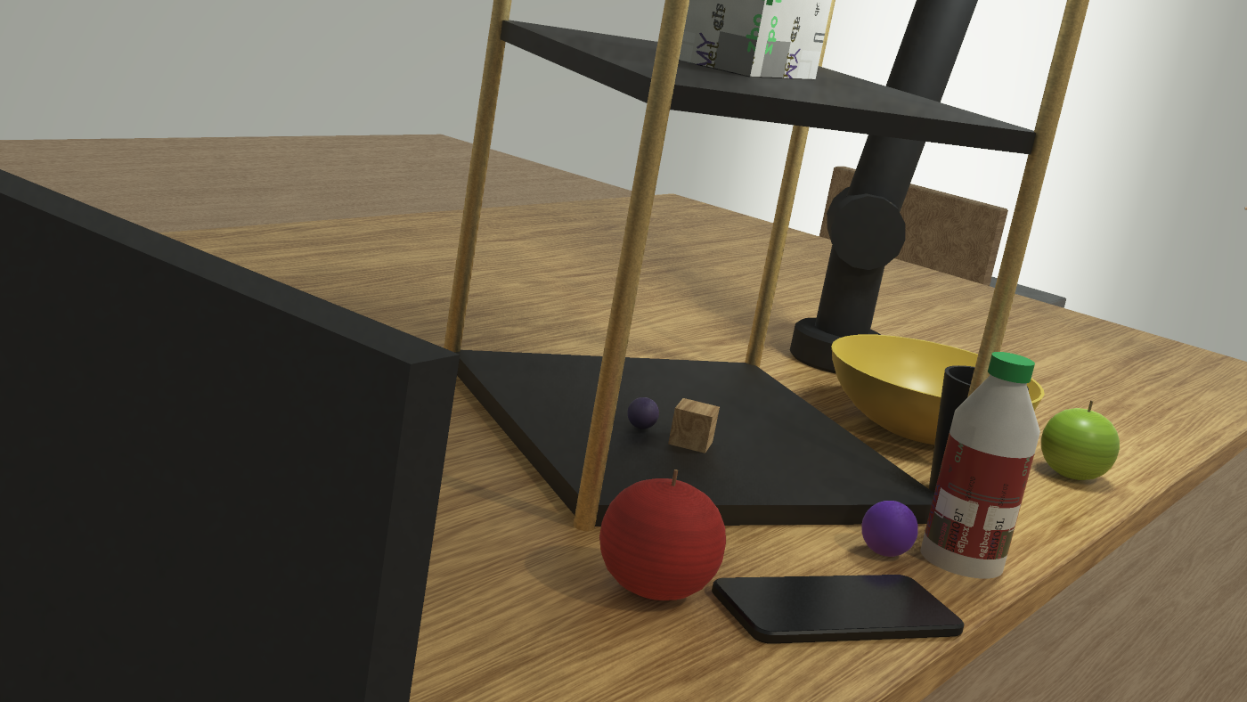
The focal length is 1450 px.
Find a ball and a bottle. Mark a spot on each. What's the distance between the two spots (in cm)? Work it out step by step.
Ball: pixel (889, 528), depth ≈ 101.6 cm
Bottle: pixel (984, 473), depth ≈ 100.6 cm
Offset in the image plane ≈ 7.6 cm
Depth offset = 101.6 − 100.6 = 1.0 cm
Straight-line distance = √(offset in the image plane² + depth offset²) = √(7.6² + 1.0²) = 7.7 cm
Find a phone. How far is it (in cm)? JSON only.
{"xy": [835, 608], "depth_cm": 91.8}
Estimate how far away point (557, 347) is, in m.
1.398
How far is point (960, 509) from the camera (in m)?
1.018
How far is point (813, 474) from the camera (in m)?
1.130
